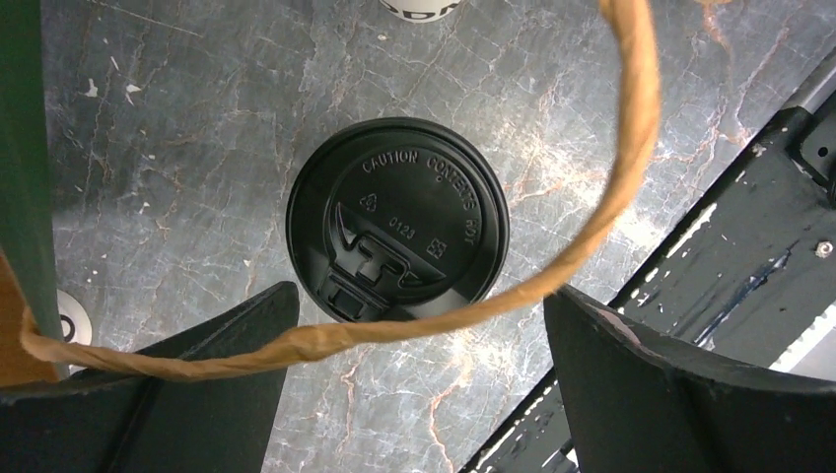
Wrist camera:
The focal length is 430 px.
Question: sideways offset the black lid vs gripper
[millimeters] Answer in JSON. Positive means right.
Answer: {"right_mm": -8}

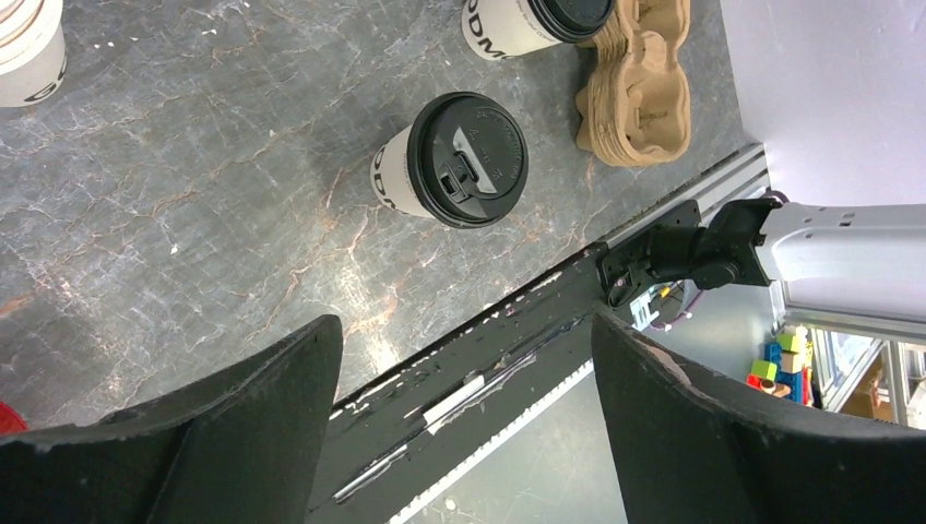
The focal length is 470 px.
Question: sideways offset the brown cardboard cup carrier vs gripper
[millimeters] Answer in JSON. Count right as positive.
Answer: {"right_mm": 143}

